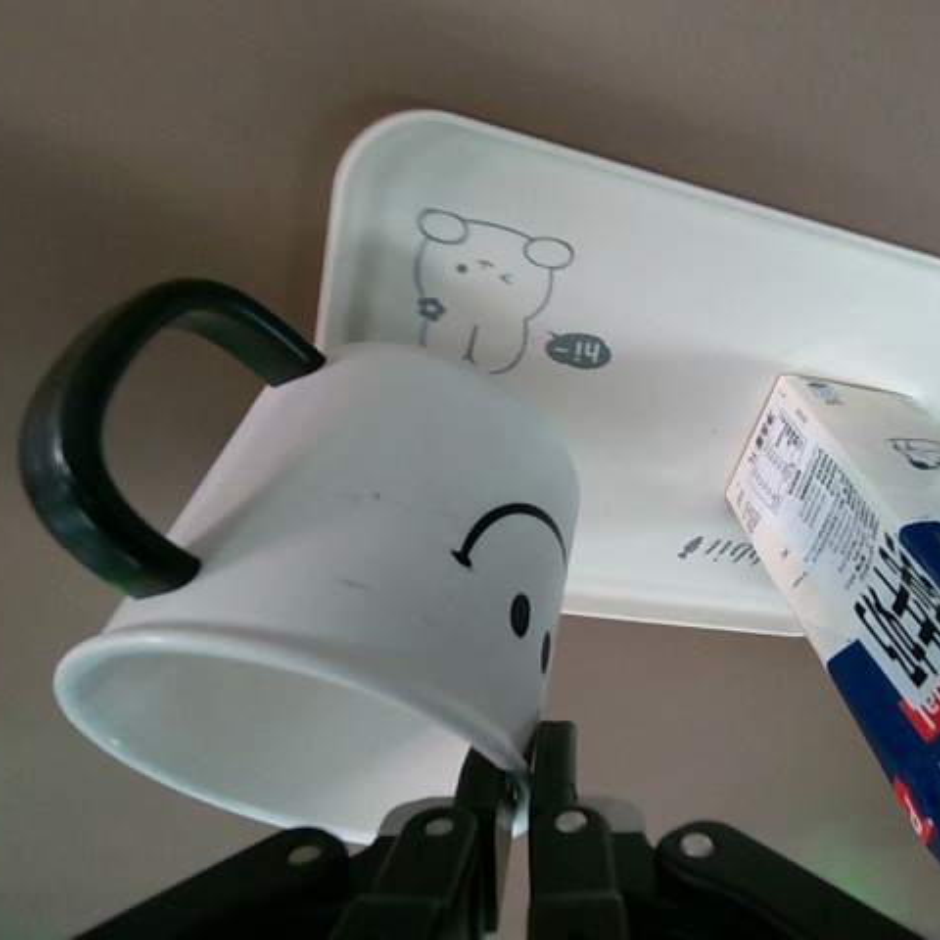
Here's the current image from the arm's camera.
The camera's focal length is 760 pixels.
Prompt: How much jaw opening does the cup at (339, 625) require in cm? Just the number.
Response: 9.4

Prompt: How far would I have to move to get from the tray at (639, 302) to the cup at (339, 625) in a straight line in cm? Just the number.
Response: 22.2

